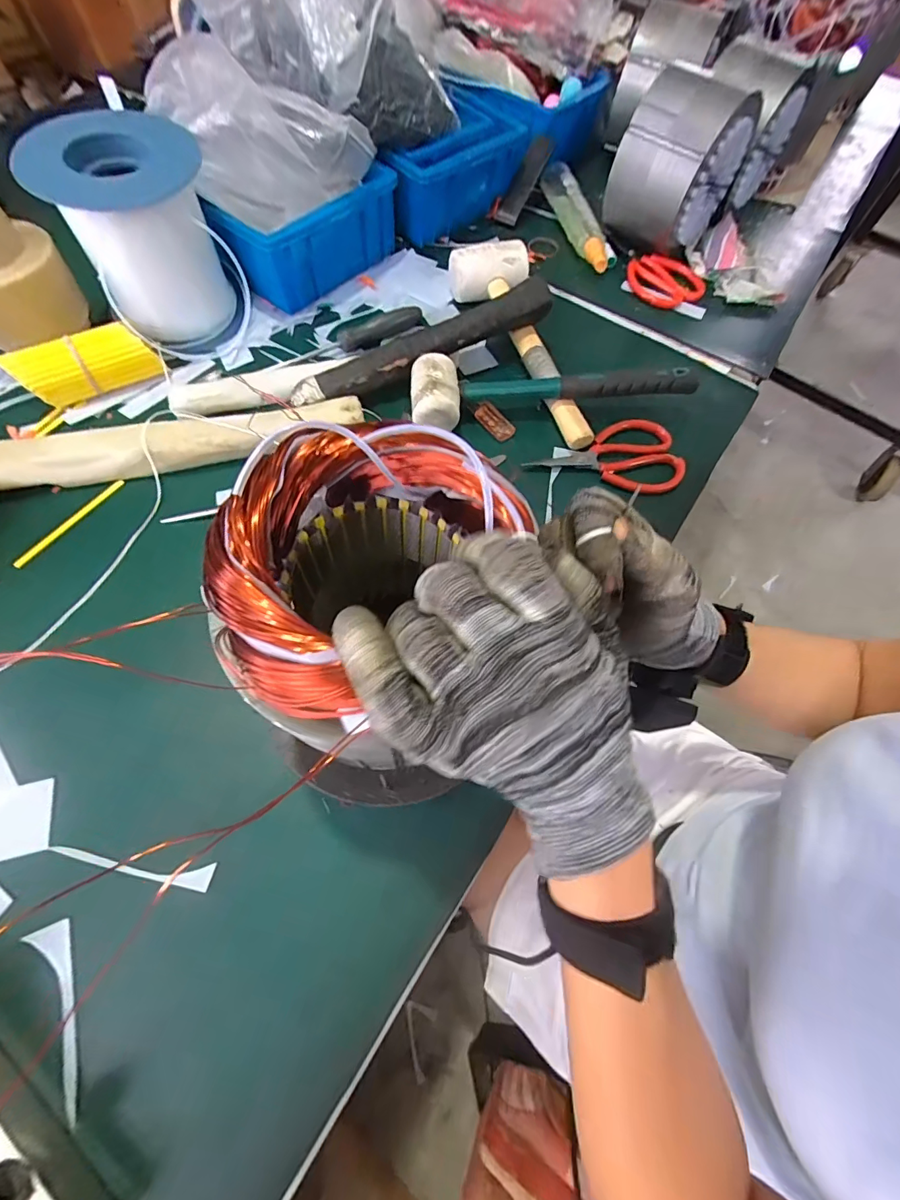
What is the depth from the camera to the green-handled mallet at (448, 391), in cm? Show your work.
Opposite edges: (411, 372), (697, 389)
Real span across the view ≈ 30.1 cm
Span in pixels = √((697 - 411)² + (389 - 372)²) = 287 px
Focal length ≈ 440 px
Distance from the camera = focal length · real span / span in pixels = 440 · 30.1 / 287 = 46.1 cm
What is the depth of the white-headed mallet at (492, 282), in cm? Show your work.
Opposite edges: (494, 239), (570, 449)
Real span across the view ≈ 24.7 cm
Span in pixels = √((570 - 494)² + (449 - 239)²) = 223 px
Distance from the camera = focal length · real span / span in pixels = 440 · 24.7 / 223 = 48.7 cm
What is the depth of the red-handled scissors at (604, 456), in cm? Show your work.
Opposite edges: (524, 466), (685, 472)
Real span across the view ≈ 16.7 cm
Span in pixels = √((685 - 524)² + (472 - 466)²) = 161 px
Distance from the camera = focal length · real span / span in pixels = 440 · 16.7 / 161 = 45.6 cm
